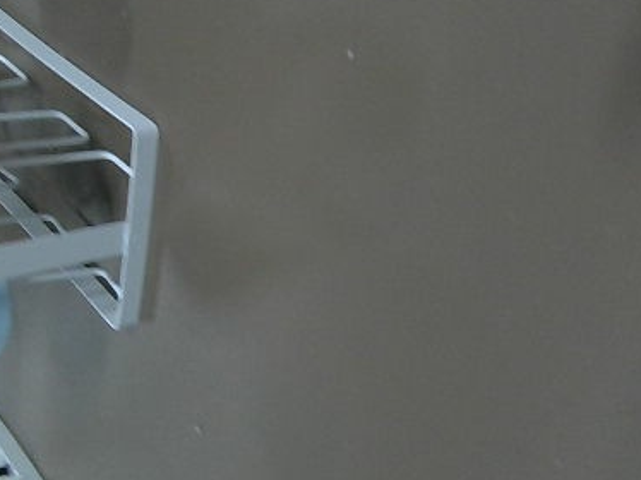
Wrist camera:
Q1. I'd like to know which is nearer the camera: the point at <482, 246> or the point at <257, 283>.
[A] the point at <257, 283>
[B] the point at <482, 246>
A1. B

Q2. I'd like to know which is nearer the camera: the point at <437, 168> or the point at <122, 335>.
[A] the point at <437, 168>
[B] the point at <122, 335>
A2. A

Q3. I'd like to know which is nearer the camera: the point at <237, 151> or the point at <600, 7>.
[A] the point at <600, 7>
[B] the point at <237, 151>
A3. A

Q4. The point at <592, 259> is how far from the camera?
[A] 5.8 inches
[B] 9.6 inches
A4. B

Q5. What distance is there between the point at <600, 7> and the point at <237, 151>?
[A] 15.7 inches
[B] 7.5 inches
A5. B

